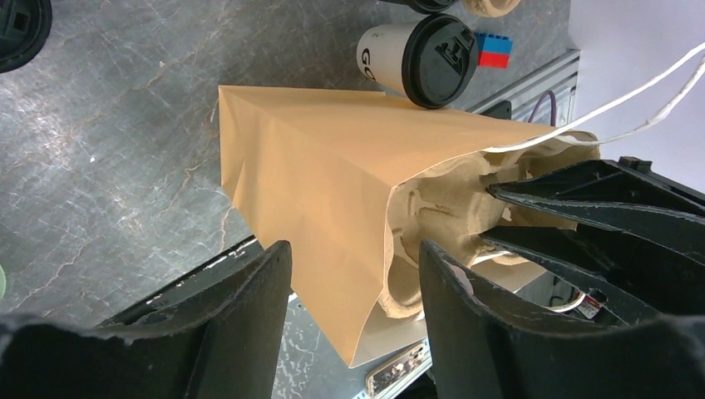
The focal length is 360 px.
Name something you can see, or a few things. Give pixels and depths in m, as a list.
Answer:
- red-and-blue block (494, 50): 0.508 m

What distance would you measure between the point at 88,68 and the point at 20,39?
58 millimetres

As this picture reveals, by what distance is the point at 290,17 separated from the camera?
367 mm

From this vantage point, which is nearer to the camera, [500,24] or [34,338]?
[34,338]

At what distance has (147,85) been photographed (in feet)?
1.06

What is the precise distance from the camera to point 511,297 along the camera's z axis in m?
0.09

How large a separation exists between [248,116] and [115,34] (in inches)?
5.29

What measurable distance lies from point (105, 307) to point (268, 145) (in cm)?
28.8

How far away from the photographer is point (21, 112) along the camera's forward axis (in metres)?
0.28

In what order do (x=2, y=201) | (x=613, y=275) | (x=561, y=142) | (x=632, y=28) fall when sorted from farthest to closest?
(x=632, y=28) > (x=2, y=201) > (x=561, y=142) > (x=613, y=275)

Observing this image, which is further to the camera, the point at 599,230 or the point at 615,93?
the point at 615,93

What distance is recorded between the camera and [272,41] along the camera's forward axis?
367 mm

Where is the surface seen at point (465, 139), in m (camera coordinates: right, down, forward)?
(0.063, -0.036, 0.211)

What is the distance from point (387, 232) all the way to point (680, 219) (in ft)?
0.50

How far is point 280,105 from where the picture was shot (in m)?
0.28

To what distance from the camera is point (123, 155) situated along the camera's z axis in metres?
0.33

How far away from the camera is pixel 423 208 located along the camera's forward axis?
10.29 inches

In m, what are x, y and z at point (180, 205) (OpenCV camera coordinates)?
(-0.189, 0.005, 0.382)
